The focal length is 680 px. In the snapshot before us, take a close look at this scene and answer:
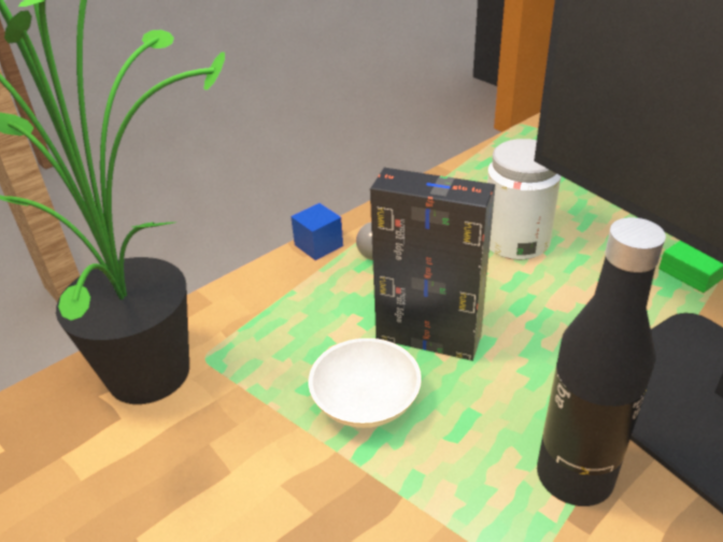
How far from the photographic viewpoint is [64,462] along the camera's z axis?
0.562 metres

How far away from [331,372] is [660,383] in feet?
0.938

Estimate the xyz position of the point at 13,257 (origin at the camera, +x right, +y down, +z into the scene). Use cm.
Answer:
(-109.0, -4.2, 215.9)

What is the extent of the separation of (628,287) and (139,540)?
38.7 cm

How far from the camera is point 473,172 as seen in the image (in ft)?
2.932

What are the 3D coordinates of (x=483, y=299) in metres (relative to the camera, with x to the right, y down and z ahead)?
(0.111, 0.026, 0.616)

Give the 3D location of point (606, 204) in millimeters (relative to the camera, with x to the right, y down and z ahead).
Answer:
(297, -80, 822)

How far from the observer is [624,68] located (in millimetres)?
516

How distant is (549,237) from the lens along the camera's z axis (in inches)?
29.01

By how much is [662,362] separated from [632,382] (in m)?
0.206

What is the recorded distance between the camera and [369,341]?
0.615m

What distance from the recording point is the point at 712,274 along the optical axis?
0.678m

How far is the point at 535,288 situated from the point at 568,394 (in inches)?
10.49

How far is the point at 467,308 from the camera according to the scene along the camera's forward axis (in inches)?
23.30

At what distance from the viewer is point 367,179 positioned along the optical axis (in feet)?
8.016

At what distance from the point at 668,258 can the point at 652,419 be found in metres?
0.217

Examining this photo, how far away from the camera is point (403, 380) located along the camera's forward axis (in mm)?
599
